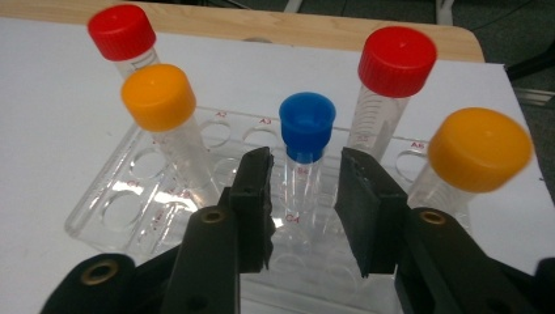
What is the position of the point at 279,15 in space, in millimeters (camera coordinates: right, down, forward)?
(4, -184, 365)

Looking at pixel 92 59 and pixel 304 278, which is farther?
pixel 92 59

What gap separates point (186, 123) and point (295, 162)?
38mm

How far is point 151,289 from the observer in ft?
0.211

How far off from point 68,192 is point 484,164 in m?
0.246

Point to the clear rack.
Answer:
(110,209)

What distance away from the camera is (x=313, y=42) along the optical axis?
32.7cm

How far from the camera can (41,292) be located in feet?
0.553

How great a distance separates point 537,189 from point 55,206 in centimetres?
33.4

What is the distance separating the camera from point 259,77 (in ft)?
0.879

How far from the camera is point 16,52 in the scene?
30.9cm

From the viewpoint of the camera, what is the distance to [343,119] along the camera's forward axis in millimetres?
234

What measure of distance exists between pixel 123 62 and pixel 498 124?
11.9cm

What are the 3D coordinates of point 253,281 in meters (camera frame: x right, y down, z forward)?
(-0.014, 0.073, 0.165)

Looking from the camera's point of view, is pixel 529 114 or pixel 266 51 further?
pixel 529 114

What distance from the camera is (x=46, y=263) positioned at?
0.178 m

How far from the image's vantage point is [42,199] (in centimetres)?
20.4

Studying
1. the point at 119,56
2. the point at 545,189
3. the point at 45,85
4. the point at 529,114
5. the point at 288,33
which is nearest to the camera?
the point at 119,56
